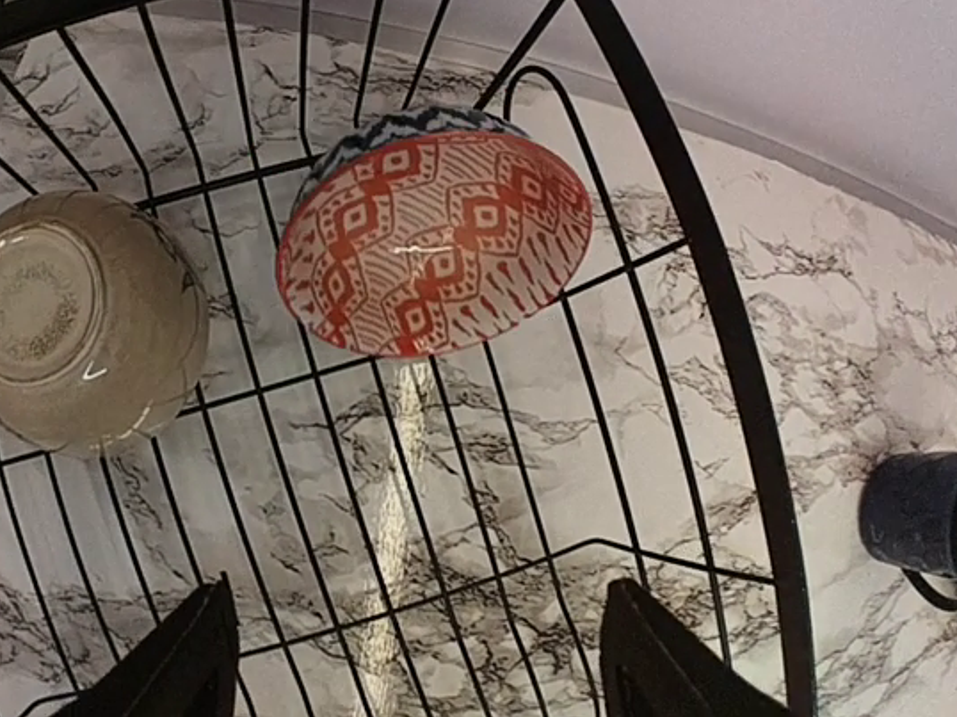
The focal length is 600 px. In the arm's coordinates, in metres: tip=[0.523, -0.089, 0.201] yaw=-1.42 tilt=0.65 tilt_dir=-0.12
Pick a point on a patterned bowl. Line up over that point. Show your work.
Patterned bowl: at (422, 201)
Spot straight below the gripper: (339, 490)
Error right in the picture ≈ 0.017 m
Error up in the picture ≈ 0.100 m
Picture right, in the arm's axes = (cos(yaw), sin(yaw)) = (cos(-1.42), sin(-1.42)) = (0.150, -0.989)
Picture up, in the arm's axes = (-sin(yaw), cos(yaw)) = (0.989, 0.150)
Move = error right × picture right + error up × picture up = 0.017 × (0.150, -0.989) + 0.100 × (0.989, 0.150) = (0.101, -0.002) m
New position = tip + move = (0.523, -0.089) + (0.101, -0.002) = (0.624, -0.091) m
Distance to move = √(0.101² + (-0.002)²) = 0.101 m
Lined up already (within 0.02 m)? 0.101 ≥ 0.02, so no
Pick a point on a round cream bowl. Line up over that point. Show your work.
Round cream bowl: at (77, 305)
Spot straight below the gripper: (339, 490)
Error right in the picture ≈ -0.099 m
Error up in the picture ≈ 0.072 m
Picture right, in the arm's axes = (cos(yaw), sin(yaw)) = (cos(-1.42), sin(-1.42)) = (0.150, -0.989)
Picture up, in the arm's axes = (-sin(yaw), cos(yaw)) = (0.989, 0.150)
Move = error right × picture right + error up × picture up = -0.099 × (0.150, -0.989) + 0.072 × (0.989, 0.150) = (0.056, 0.109) m
New position = tip + move = (0.523, -0.089) + (0.056, 0.109) = (0.579, 0.020) m
Distance to move = √(0.056² + 0.109²) = 0.123 m
Lined up already (within 0.02 m)? 0.123 ≥ 0.02, so no
